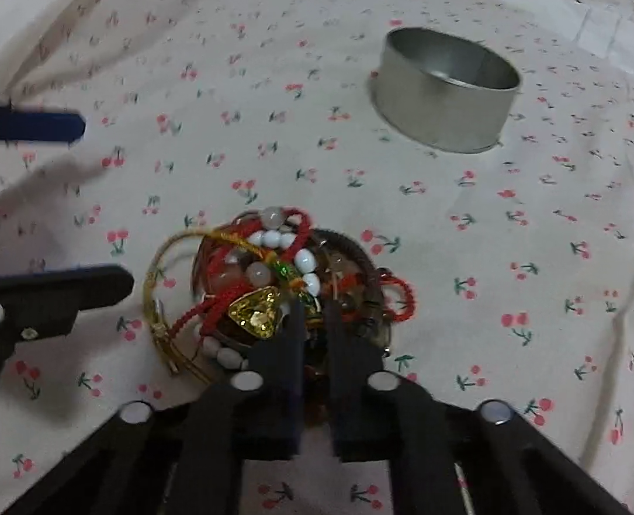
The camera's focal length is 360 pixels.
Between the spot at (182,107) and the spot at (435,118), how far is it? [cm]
About 17.3 centimetres.
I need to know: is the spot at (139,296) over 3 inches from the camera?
Yes.
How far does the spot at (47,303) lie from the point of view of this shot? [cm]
About 8.1 centimetres.
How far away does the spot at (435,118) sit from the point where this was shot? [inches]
About 7.8 inches.
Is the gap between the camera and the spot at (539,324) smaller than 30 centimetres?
Yes.
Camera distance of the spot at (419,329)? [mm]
About 153 millimetres.
